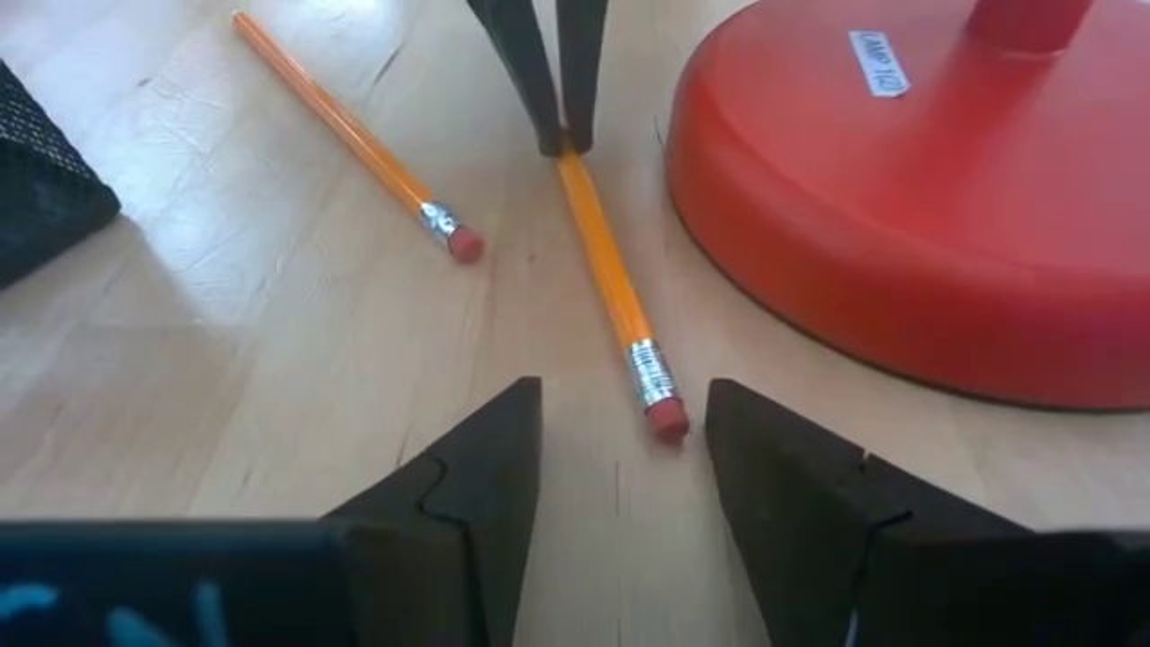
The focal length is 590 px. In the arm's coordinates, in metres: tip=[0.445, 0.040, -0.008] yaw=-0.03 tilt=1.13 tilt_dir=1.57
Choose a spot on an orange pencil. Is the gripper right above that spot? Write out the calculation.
Orange pencil: pixel (669, 421)
Where the gripper would land: (632, 431)
Offset right in the image ≈ 0.007 m
Offset up in the image ≈ -0.001 m
Image right, in the arm's axes = (cos(yaw), sin(yaw)) = (cos(-0.03), sin(-0.03)) = (1.000, -0.030)
Image up, in the arm's axes = (-sin(yaw), cos(yaw)) = (0.030, 1.000)
Move = offset right × image right + offset up × image up = 0.007 × (1.000, -0.030) + (-0.001) × (0.030, 1.000) = (0.007, -0.001) m
Target = tip + move = (0.445, 0.040) + (0.007, -0.001) = (0.452, 0.039) m
Distance to move = √(0.007² + (-0.001)²) = 0.007 m
Lined up (within 0.02 m)? 0.007 < 0.02, so yes
